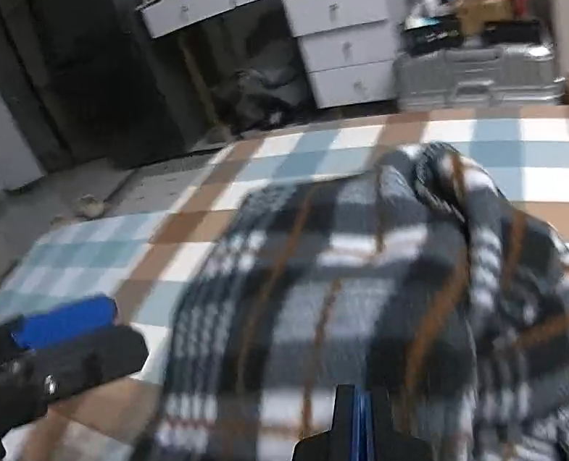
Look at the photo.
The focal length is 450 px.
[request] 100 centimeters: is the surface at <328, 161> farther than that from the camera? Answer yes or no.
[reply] no
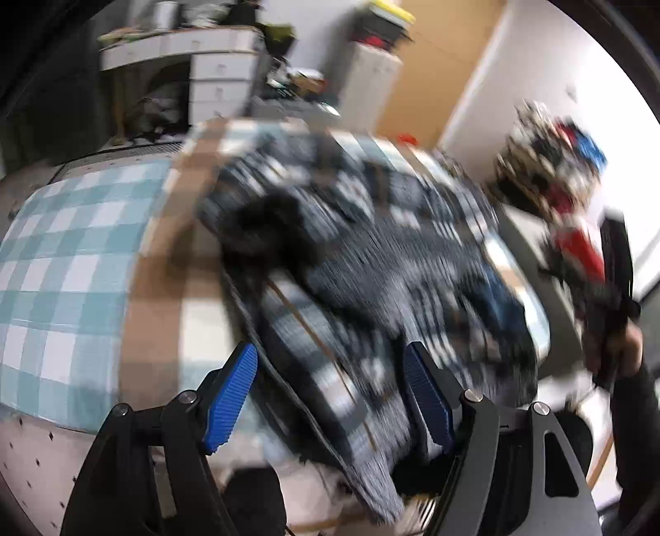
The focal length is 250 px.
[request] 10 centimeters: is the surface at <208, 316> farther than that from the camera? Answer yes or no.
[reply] yes
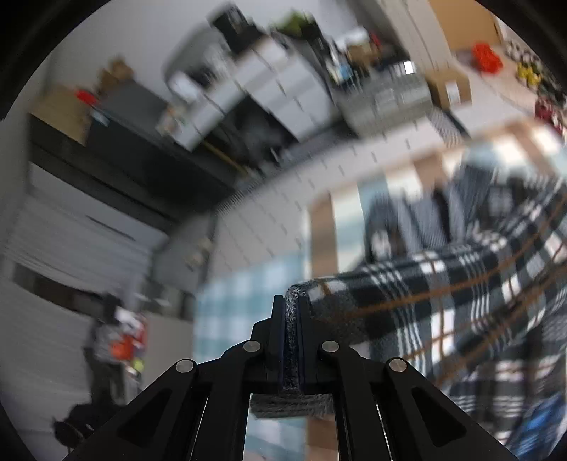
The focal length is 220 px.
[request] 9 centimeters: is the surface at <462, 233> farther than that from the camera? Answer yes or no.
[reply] yes
